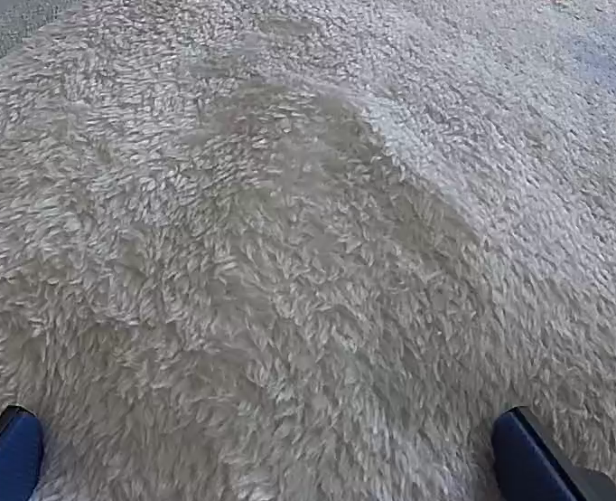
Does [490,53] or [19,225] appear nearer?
[19,225]

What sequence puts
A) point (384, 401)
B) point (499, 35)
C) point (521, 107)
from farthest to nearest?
1. point (499, 35)
2. point (521, 107)
3. point (384, 401)

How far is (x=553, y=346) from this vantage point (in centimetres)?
11.8

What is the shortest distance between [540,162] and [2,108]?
0.167 m

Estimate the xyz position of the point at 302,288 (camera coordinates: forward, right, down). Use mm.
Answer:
(120, -1, 8)

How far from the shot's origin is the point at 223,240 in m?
0.127

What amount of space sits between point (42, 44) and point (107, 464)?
0.149 m

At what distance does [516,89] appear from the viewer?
18.7 centimetres

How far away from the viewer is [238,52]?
0.176 m

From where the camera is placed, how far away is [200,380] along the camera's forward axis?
0.344 ft

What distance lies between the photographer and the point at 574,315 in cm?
12.4

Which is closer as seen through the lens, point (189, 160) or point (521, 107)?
point (189, 160)

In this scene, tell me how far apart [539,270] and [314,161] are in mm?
64

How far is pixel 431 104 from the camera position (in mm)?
170

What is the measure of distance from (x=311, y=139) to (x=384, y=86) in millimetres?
39

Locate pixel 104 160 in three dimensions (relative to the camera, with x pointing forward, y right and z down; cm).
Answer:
(14.0, -5.3, -2.4)

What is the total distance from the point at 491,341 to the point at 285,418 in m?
0.048

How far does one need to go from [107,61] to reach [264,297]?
10.4 cm

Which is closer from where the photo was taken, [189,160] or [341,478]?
[341,478]

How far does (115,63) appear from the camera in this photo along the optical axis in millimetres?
167

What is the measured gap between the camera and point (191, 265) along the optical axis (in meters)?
0.121

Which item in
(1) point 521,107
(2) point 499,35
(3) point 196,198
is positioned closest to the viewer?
(3) point 196,198

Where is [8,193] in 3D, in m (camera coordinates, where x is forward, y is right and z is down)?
(0.130, -0.078, -0.015)
